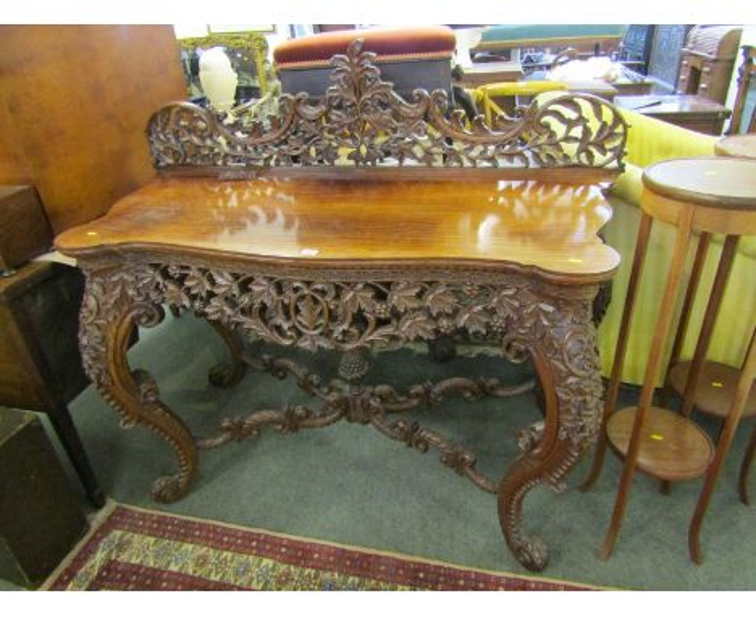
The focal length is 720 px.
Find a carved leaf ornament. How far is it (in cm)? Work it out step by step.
Pixel: (388, 128)
Endpoints: (149, 128), (624, 131)
Span in the image = sqrt((624 - 149)^2 + (131 - 128)^2) = 475 px
Actual span: about 130.5 cm
Depth = focal length * actual span / span in the image = 720 * 130.5 / 475 = 197.8 cm
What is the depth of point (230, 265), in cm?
172.8
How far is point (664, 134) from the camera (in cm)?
233.2
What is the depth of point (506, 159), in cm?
195.6
